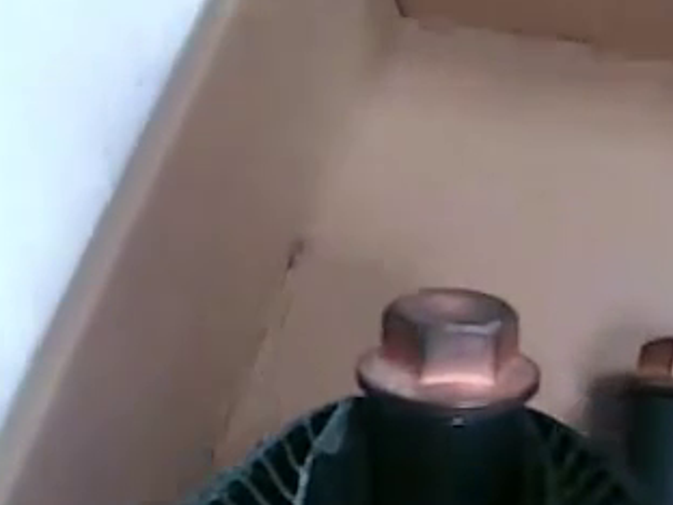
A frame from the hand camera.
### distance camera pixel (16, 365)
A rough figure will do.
Roughly 0.18 m

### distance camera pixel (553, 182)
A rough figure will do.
Roughly 0.17 m

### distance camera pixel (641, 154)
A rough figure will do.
Roughly 0.17 m

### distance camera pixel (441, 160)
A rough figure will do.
Roughly 0.18 m

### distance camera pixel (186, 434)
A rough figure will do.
Roughly 0.15 m

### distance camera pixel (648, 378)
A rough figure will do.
Roughly 0.13 m

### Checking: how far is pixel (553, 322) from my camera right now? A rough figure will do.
Roughly 0.16 m

